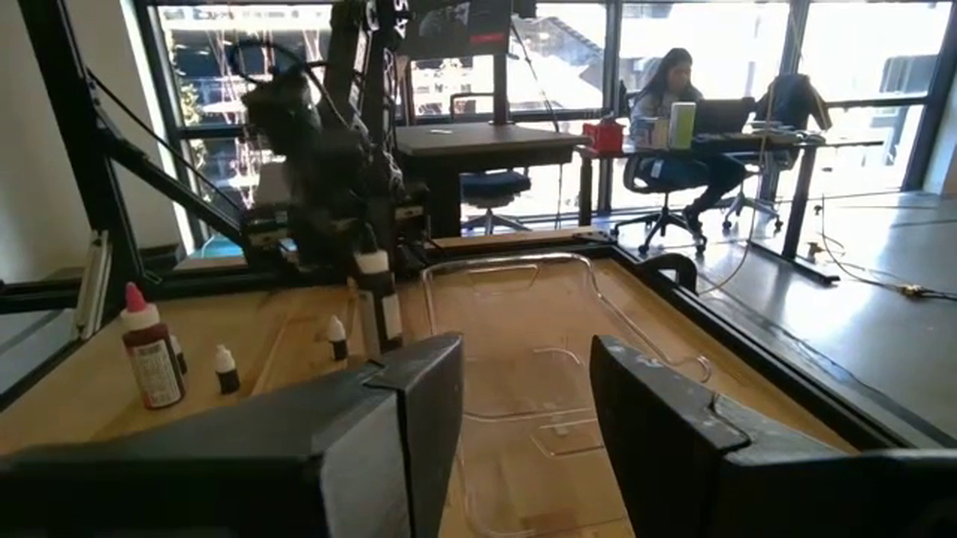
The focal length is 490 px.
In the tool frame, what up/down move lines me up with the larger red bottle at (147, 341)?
down by 6 in
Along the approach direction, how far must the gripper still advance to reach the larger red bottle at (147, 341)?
approx. 11 in
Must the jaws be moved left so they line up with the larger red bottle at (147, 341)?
yes
